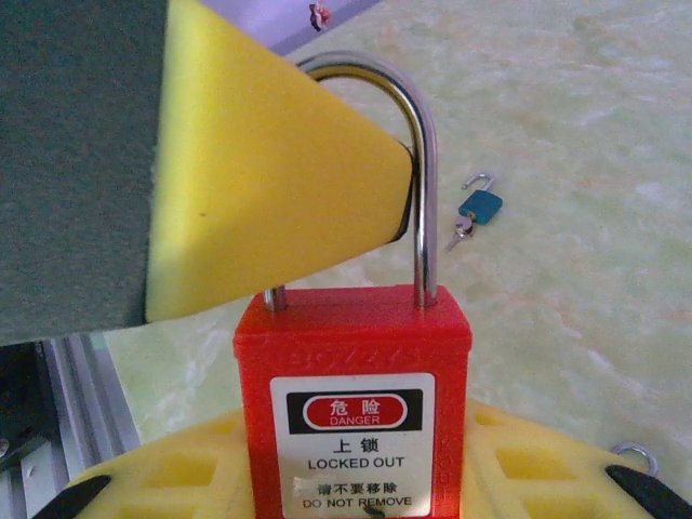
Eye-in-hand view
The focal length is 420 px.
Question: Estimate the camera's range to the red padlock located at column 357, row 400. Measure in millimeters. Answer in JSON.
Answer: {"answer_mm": 68}

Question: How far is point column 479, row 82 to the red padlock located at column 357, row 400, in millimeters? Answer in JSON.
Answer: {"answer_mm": 452}

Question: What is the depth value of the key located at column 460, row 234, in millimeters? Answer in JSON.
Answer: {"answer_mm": 322}

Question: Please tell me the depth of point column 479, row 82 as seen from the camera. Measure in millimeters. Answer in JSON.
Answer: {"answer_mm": 444}

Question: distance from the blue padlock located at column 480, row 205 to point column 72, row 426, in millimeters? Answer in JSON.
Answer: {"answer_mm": 345}

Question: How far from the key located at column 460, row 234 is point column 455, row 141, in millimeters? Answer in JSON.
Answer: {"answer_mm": 119}

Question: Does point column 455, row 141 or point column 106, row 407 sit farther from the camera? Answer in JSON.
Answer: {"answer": "point column 455, row 141"}

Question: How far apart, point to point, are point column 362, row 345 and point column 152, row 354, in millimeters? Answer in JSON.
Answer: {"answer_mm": 308}

